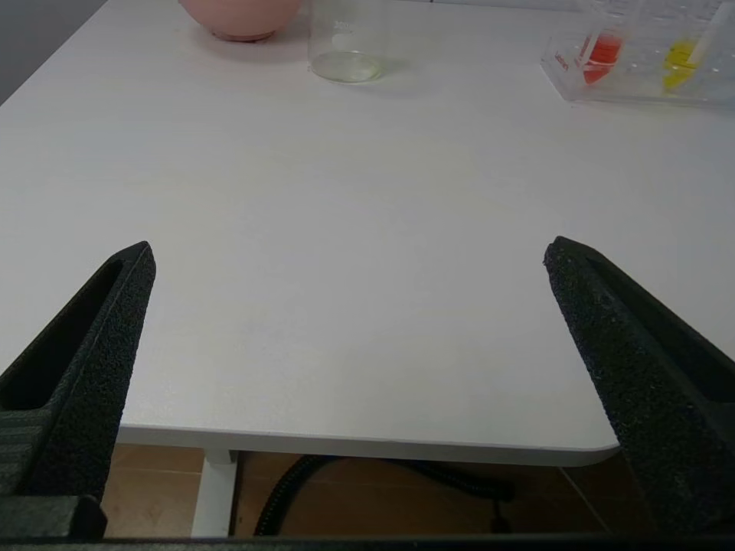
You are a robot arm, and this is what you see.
Can you tell how far the surface at (x=157, y=50) is from the camera? Report lengths in m. Roughly 0.472 metres from the viewpoint.
So how far away from us is the surface at (x=572, y=154) in this picture? Report lengths in m. It's 0.408 metres away.
Identify whichever of the surface at (x=288, y=420) and the surface at (x=634, y=213) lies farther from the camera. The surface at (x=634, y=213) is further.
0.62 metres: is the surface at (x=490, y=109) farther than that from the camera? Reply YES or NO. NO
